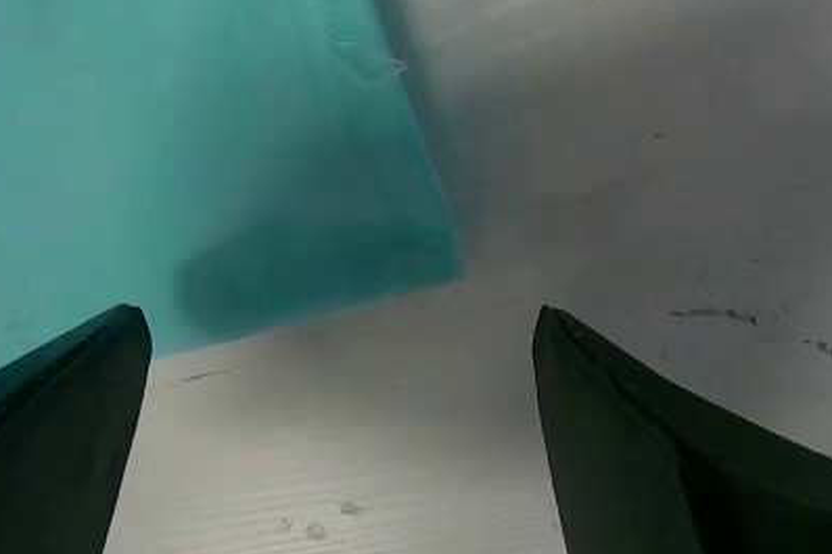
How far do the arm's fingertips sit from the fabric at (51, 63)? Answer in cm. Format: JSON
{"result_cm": 7.4}
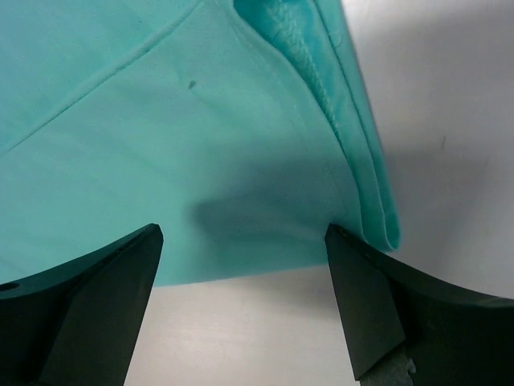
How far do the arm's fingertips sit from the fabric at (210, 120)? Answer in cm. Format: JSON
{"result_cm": 5.4}
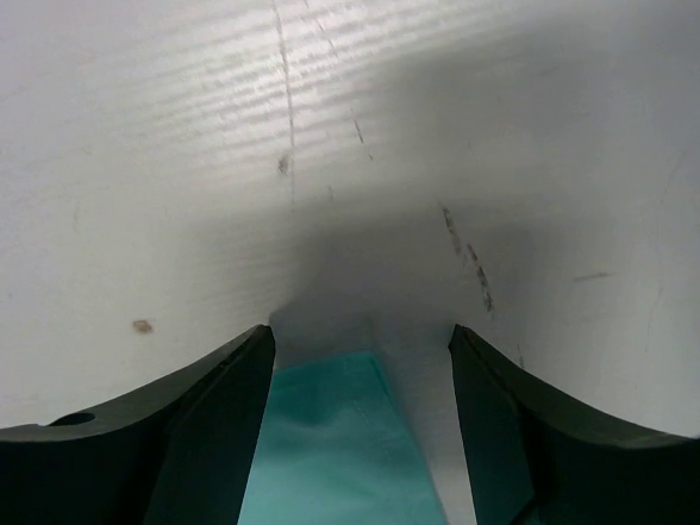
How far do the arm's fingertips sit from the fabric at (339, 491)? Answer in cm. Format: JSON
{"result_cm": 6.7}
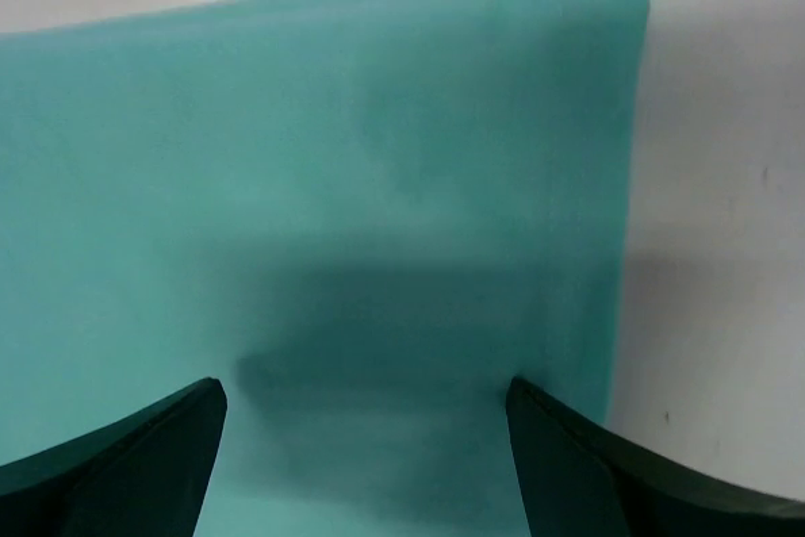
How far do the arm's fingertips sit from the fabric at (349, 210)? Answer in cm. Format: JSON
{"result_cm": 5.0}
